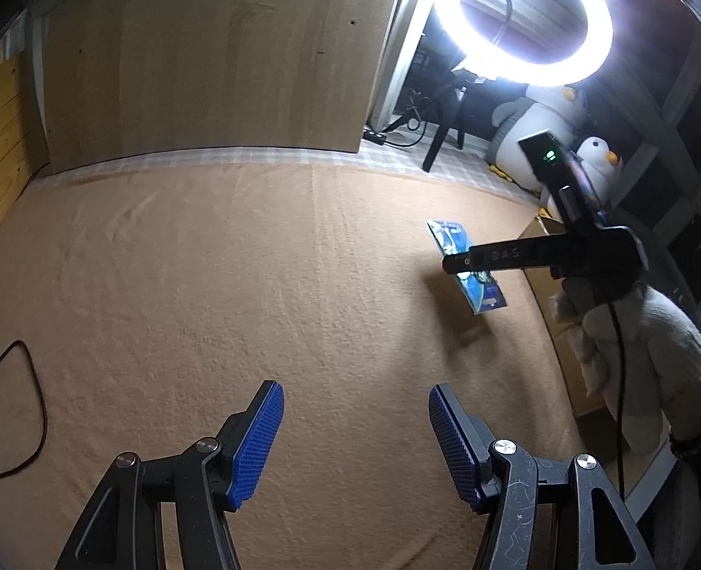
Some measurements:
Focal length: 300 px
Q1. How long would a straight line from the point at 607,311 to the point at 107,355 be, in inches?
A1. ~15.2 inches

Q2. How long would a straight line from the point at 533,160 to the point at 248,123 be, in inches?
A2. ~14.7 inches

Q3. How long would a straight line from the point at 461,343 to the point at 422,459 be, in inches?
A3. ~4.6 inches

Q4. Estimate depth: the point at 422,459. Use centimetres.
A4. 19.5 centimetres from the camera.

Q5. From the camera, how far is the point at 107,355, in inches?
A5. That's 7.2 inches.

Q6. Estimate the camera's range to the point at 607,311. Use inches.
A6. Approximately 5.8 inches.

